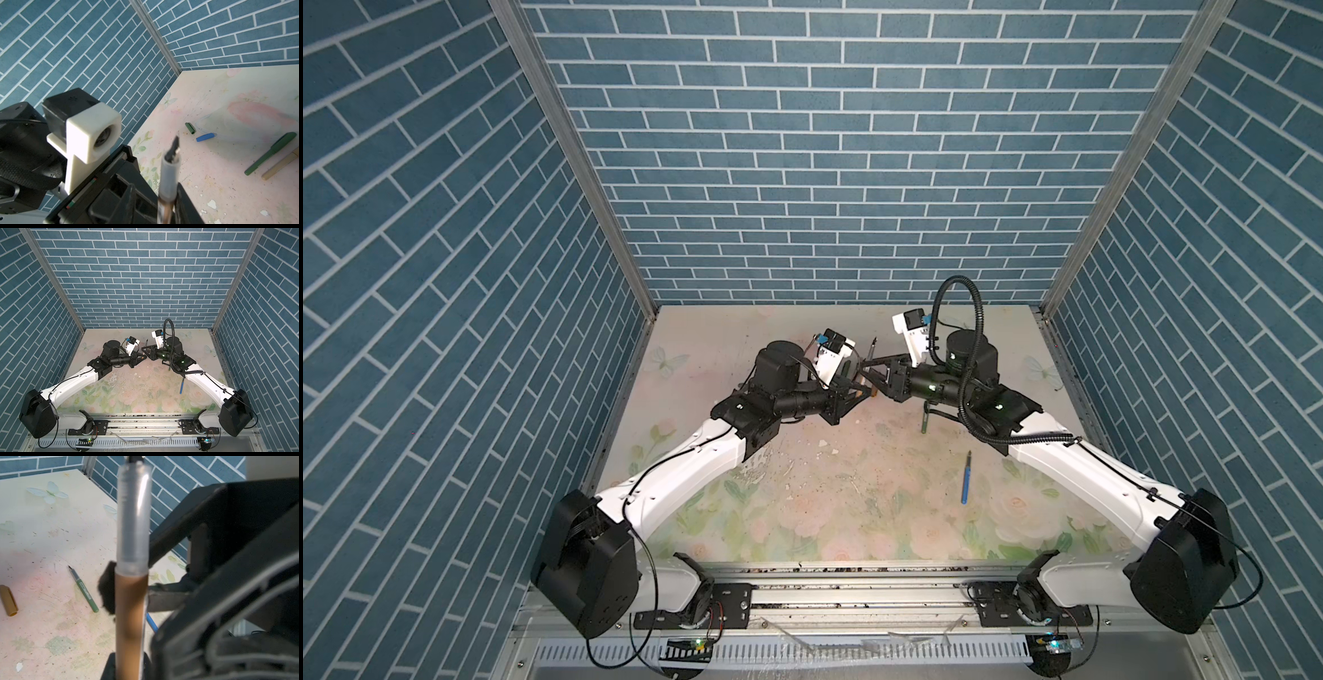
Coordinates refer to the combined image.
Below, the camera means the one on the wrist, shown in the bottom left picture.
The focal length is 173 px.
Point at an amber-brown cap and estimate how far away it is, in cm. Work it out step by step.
Position in the image: (8, 600)
Edges: (2, 584), (14, 615)
Apparent size = √((14 − 2)² + (615 − 584)²) = 33 px
Physical size ≈ 6.0 cm
Distance = focal length × physical size / apparent size = 173 × 6.0 / 33 = 31.5 cm
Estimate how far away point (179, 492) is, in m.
0.624
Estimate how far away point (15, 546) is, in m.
0.387
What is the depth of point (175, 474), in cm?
60.3
